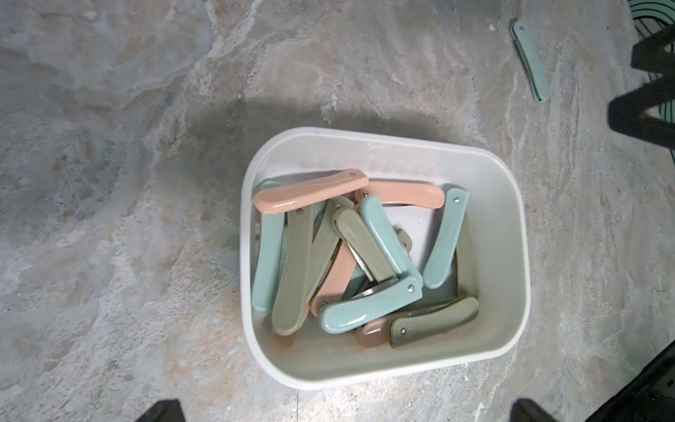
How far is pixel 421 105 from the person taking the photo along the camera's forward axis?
35.3 centimetres

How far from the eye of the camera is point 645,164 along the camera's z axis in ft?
1.614

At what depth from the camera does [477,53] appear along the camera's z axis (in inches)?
15.45

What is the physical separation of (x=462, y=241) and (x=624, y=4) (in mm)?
507

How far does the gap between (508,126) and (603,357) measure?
296mm

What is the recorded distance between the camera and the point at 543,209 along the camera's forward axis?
0.399 metres

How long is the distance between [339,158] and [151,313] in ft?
0.582

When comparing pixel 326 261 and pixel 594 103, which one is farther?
pixel 594 103

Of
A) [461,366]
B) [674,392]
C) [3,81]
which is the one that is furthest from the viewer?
[674,392]

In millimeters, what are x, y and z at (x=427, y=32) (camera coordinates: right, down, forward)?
(98, -180, 369)

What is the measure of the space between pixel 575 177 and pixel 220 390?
467mm

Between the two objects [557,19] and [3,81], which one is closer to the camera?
[3,81]

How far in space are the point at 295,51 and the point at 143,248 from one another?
20.2cm

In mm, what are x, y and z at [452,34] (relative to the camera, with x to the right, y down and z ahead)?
(130, -185, 383)

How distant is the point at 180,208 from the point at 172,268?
42 mm

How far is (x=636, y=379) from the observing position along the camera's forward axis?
0.423 m

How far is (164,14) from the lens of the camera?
27.0cm

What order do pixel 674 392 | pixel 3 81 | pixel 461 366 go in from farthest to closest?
pixel 674 392 > pixel 461 366 > pixel 3 81

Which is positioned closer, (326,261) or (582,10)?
(326,261)

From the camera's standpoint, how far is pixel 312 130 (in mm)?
233

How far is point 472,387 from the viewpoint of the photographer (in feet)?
1.074

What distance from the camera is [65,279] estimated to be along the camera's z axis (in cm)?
22.2

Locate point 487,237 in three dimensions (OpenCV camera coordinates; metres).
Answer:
(0.146, 0.025, 0.320)
